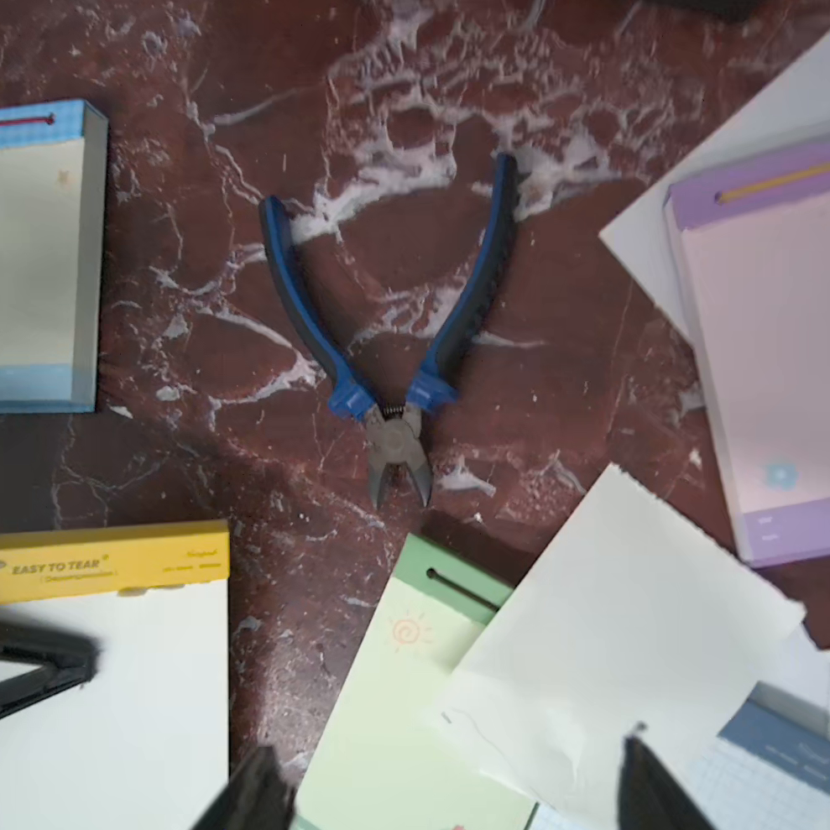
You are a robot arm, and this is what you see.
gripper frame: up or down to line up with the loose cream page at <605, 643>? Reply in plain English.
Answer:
It's down in the gripper's frame.
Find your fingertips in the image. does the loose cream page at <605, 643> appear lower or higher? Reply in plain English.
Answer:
In the image, the loose cream page at <605, 643> appears higher than the fingertips.
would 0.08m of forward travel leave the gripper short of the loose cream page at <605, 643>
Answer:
Yes
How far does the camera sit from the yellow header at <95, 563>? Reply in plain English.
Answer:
The depth is 0.220m.
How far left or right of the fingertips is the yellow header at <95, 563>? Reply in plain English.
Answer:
Maybe 0.138m left.
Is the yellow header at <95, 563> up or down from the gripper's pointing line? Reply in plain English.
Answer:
Move down.
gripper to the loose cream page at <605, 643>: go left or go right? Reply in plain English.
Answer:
Hmm, right.
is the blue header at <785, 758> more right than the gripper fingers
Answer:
Yes
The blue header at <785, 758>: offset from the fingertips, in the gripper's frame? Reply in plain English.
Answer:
Go 0.126m right, 0.103m down and 0.080m forward.
